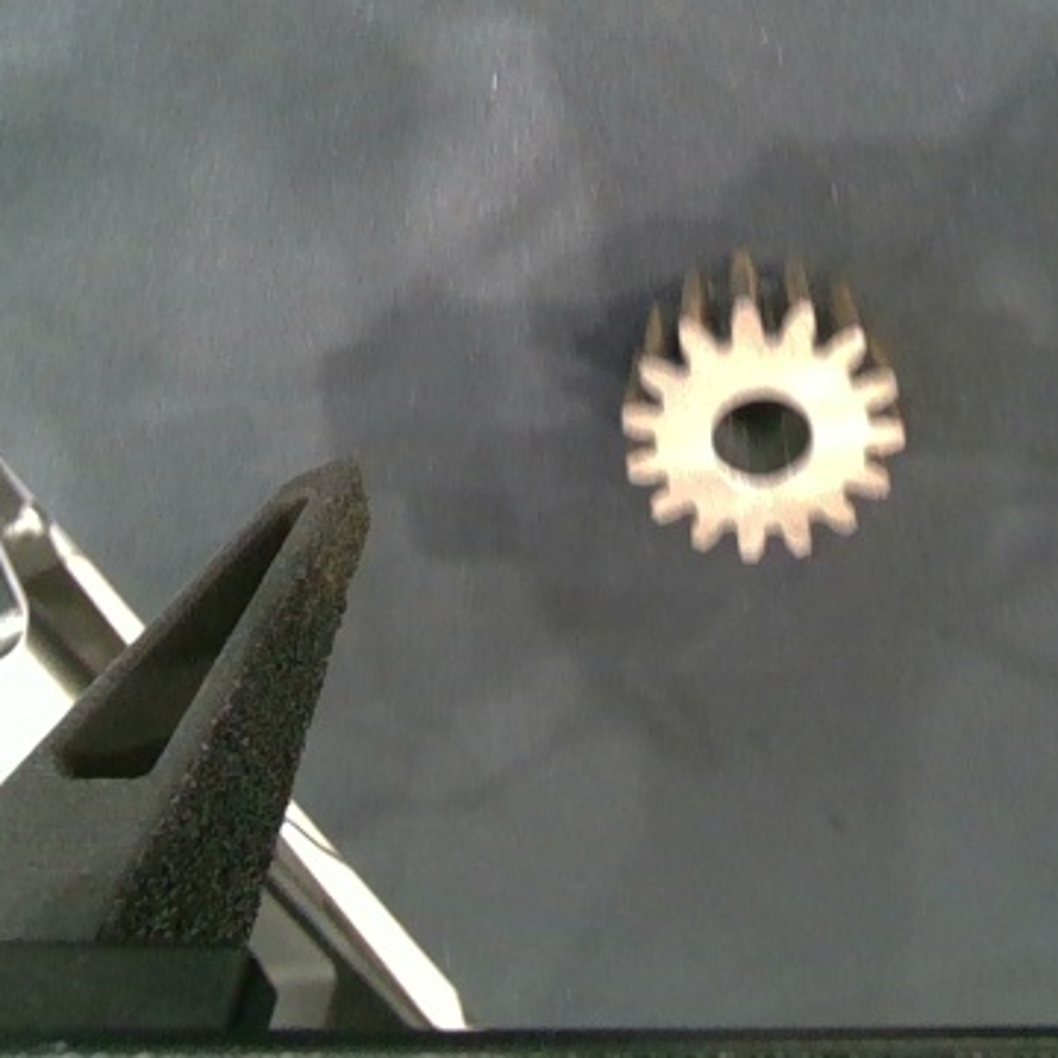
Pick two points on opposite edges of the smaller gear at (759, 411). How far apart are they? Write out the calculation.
Real size ~ 4.2 cm
Endpoints: (634, 378), (901, 449)
Size in pixels = sqrt((901 - 634)**2 + (449 - 378)**2) = 276 px
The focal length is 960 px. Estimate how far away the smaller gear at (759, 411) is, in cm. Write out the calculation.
Distance = focal length * real size / size in pixels = 960 * 4.2 / 276 = 14.6 cm
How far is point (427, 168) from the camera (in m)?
0.151
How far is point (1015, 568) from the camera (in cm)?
18.4
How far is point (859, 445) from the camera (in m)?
0.145
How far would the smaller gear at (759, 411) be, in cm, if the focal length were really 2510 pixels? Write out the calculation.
Distance = focal length * real size / size in pixels = 2510 * 4.2 / 276 = 38.2 cm
